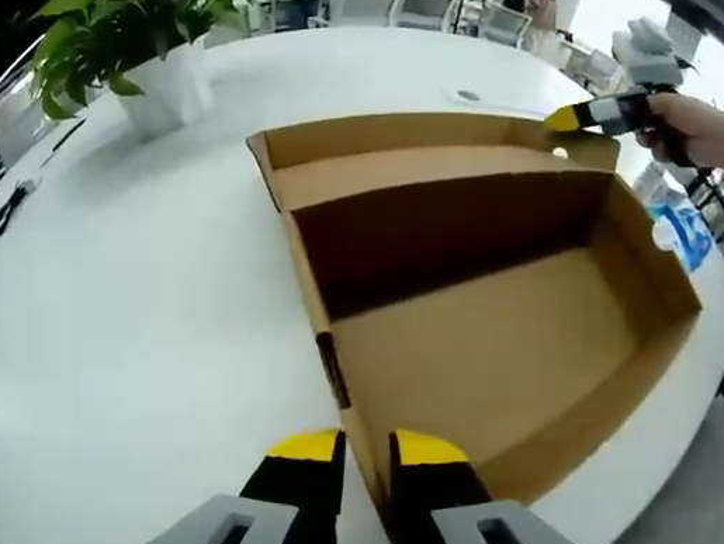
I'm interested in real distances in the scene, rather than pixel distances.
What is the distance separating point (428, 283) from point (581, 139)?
245 millimetres

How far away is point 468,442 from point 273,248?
0.20 meters

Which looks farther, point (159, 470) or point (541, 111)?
point (541, 111)

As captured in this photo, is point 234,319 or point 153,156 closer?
point 234,319

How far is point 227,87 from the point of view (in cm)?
41.0

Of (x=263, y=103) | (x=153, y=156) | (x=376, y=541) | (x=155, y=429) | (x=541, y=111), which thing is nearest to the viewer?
(x=376, y=541)

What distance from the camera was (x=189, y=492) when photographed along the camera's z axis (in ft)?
0.42

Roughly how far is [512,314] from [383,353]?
0.347 feet

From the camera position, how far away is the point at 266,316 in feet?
0.66

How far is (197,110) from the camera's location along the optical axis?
0.35 meters

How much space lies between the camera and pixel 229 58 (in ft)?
1.71

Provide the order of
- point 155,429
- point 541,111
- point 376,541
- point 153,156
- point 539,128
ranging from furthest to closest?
point 541,111 > point 153,156 > point 539,128 > point 155,429 > point 376,541

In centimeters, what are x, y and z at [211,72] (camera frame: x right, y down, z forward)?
(-32.3, -43.7, 47.1)

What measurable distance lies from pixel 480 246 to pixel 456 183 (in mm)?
68

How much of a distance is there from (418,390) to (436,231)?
9.2 centimetres

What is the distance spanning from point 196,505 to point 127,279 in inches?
7.88

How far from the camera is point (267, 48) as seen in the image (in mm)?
546

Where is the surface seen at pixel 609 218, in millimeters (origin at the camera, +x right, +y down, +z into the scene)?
(241, -57, 211)

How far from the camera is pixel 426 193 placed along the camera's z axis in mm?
143

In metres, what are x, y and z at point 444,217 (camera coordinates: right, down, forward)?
(0.047, -0.031, 0.161)

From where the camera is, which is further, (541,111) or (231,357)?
(541,111)

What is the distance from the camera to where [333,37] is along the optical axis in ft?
1.96

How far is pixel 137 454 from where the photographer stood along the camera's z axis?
5.35 inches
